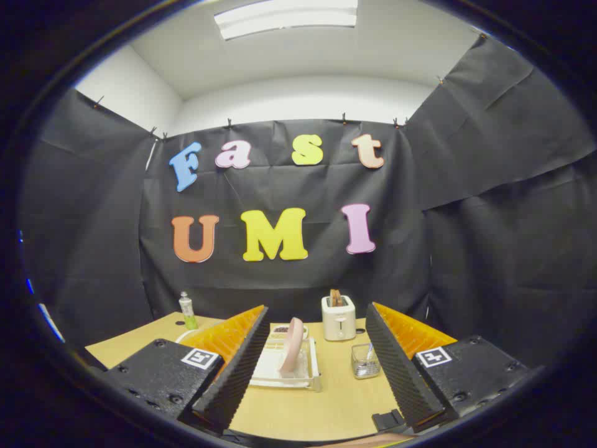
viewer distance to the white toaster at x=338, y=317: 662 mm.
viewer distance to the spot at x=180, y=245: 1032 mm.
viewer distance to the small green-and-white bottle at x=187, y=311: 720 mm.
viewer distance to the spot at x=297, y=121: 1186 mm.
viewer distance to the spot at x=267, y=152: 1139 mm.
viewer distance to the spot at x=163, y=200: 1069 mm.
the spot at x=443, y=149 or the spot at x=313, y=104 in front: The spot at x=443, y=149.
